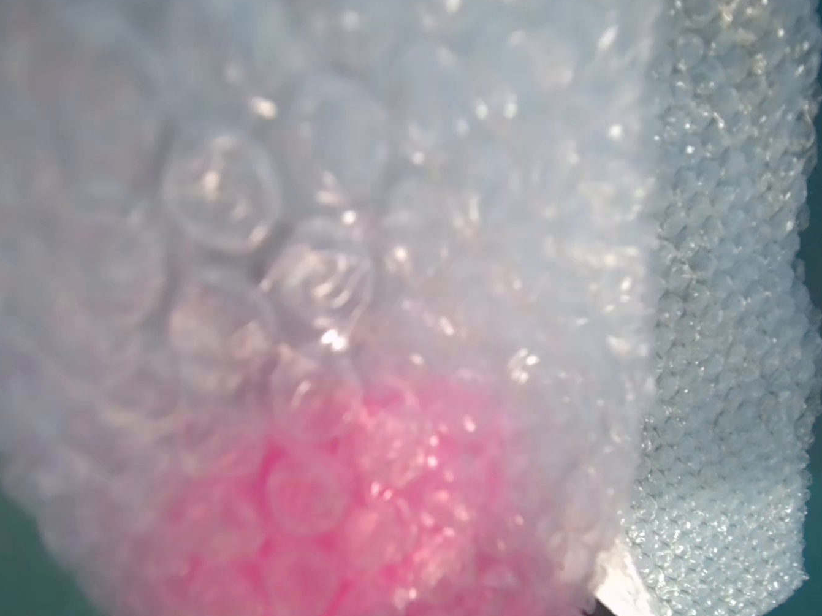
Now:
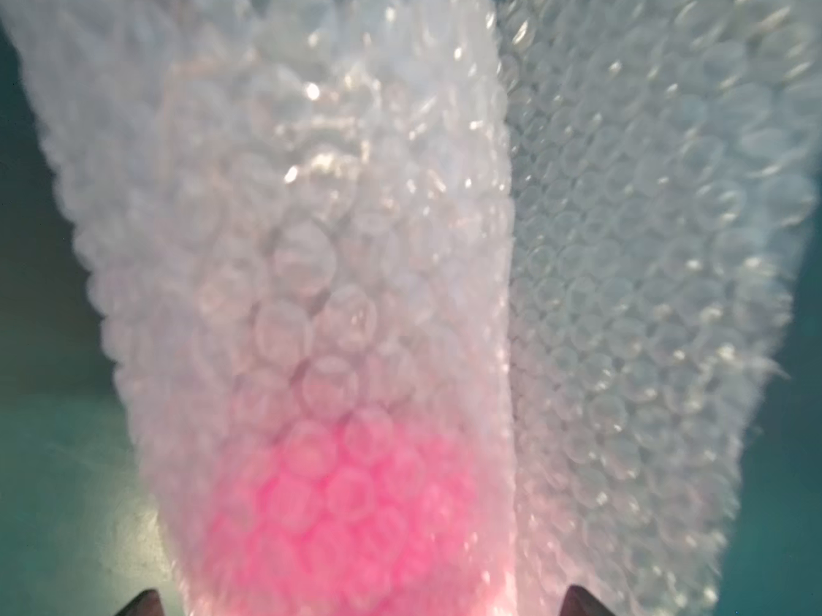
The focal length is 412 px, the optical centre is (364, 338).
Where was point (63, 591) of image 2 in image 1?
[64, 568]
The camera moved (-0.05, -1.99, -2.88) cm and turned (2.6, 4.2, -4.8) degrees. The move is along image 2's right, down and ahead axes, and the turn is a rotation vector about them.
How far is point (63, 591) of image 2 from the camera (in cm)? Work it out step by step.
In image 1: (64, 568)
Lens distortion: small, but non-square pixels can throw off triangulation
Estimated depth ≈ 14.6 cm
